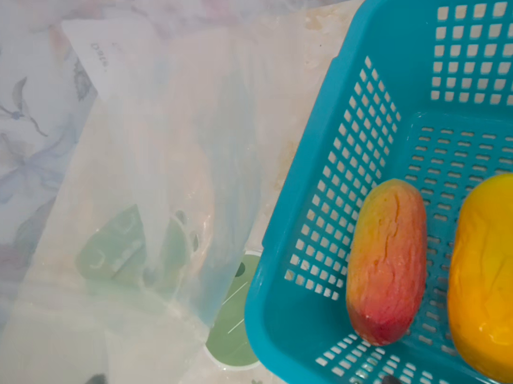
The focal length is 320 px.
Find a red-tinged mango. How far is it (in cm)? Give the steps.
Location: (385, 261)
Edge pixels: (380, 345), (396, 179)
Apparent span = sqrt((396 - 380)^2 + (345 - 179)^2) = 167 px
Real span: about 11.1 cm
Depth = focal length * real span / apparent span = 320 * 11.1 / 167 = 21.3 cm
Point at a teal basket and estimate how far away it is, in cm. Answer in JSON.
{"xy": [295, 261], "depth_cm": 21.7}
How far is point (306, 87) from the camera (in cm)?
36.4
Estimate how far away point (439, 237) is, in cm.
24.9
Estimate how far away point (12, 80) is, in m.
0.524
